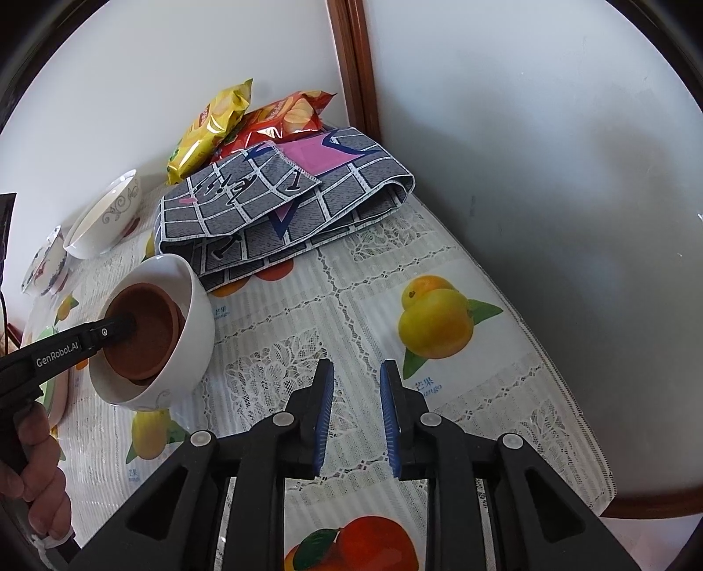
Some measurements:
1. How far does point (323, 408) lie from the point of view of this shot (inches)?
Estimated at 3.3 inches.
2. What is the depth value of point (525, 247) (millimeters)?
Maybe 285 millimeters.
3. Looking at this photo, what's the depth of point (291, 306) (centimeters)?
The depth is 20.1 centimeters.
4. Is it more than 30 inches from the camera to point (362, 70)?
No
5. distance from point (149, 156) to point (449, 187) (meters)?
The distance is about 0.572 meters.
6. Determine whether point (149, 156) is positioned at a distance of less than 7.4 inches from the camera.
No
